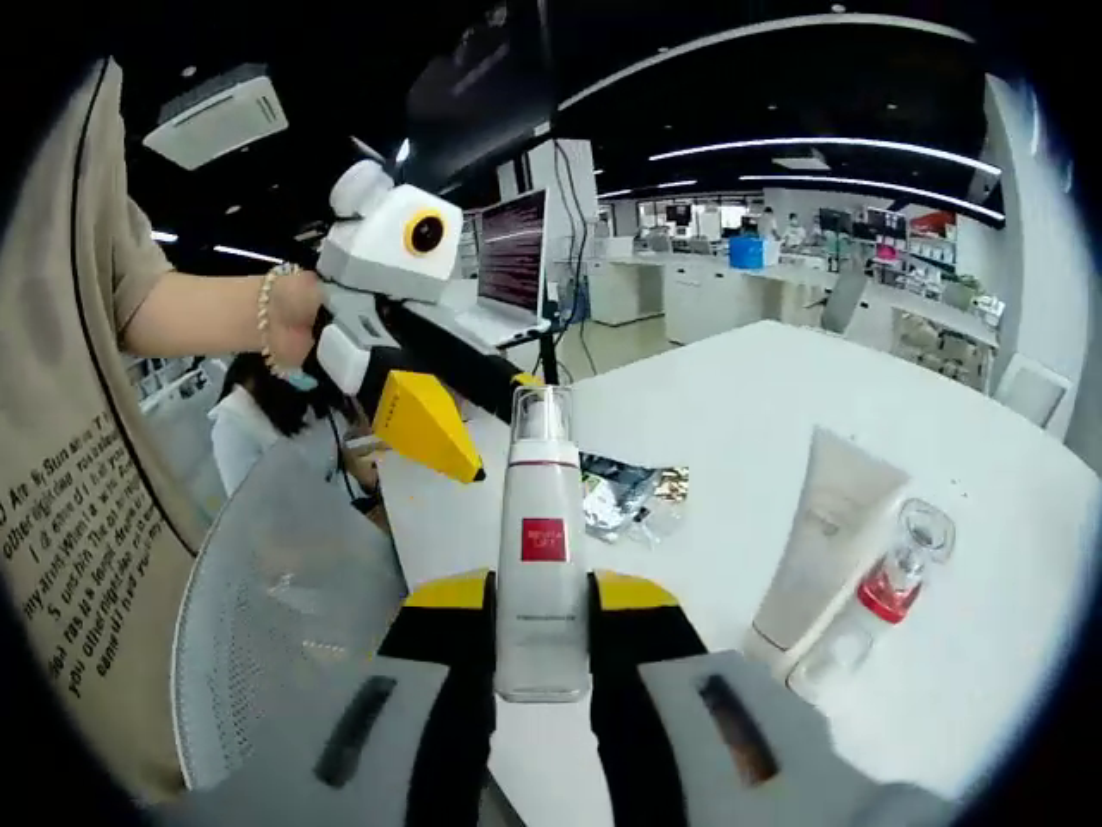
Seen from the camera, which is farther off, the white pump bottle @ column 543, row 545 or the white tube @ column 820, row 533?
The white tube.
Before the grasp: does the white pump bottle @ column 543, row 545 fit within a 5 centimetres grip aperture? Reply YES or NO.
YES.
